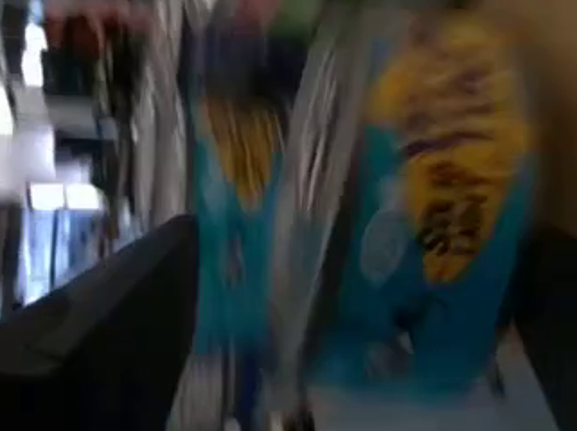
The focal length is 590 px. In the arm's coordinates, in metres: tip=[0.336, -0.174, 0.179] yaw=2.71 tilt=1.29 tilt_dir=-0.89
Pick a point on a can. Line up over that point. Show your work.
Can: at (439, 221)
Where the gripper would land: (354, 234)
Error right in the image ~ 0.019 m
Error up in the image ~ 0.003 m
Image right, in the arm's axes = (cos(yaw), sin(yaw)) = (cos(2.71), sin(2.71)) = (-0.908, 0.418)
Image up, in the arm's axes = (-sin(yaw), cos(yaw)) = (-0.418, -0.908)
Move = error right * image right + error up * image up = 0.019 * (-0.908, 0.418) + 0.003 * (-0.418, -0.908) = (-0.019, 0.005) m
Target = tip + move = (0.336, -0.174) + (-0.019, 0.005) = (0.317, -0.169) m
Distance to move = sqrt((-0.019)**2 + 0.005**2) = 0.01965 m
Lined up before moving (within 0.02 m)? 0.01965 < 0.02, so yes
